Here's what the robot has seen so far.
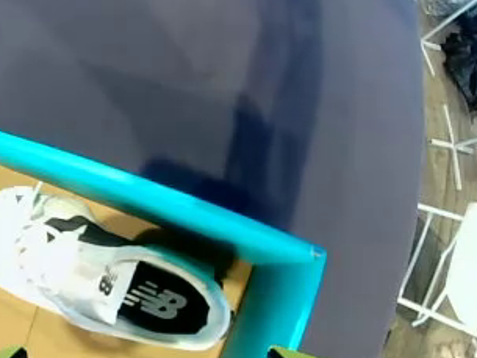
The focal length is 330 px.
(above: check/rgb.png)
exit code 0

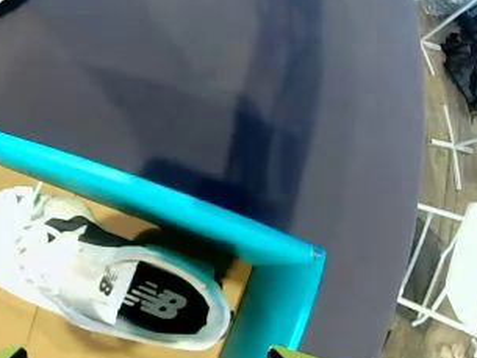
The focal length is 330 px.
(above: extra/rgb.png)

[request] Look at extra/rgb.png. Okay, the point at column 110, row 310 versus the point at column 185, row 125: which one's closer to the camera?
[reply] the point at column 110, row 310
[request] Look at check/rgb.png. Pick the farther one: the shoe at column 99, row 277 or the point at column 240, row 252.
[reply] the point at column 240, row 252
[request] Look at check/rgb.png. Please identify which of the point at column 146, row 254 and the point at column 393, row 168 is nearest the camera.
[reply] the point at column 146, row 254
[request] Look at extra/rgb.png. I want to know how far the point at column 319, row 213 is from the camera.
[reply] 0.405 m
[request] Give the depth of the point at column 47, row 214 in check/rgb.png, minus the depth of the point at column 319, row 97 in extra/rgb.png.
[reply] -0.186 m
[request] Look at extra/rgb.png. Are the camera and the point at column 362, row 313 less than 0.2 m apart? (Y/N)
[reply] N
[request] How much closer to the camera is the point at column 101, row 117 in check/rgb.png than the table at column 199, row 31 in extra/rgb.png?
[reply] 0.060 m
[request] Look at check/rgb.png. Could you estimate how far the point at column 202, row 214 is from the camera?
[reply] 0.233 m
